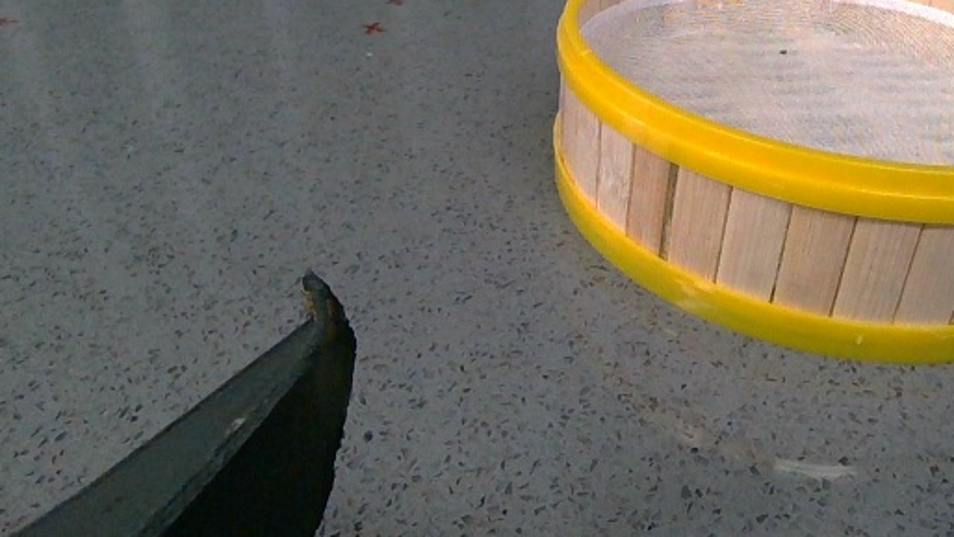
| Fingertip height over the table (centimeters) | 9 |
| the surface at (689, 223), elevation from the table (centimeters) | 3 |
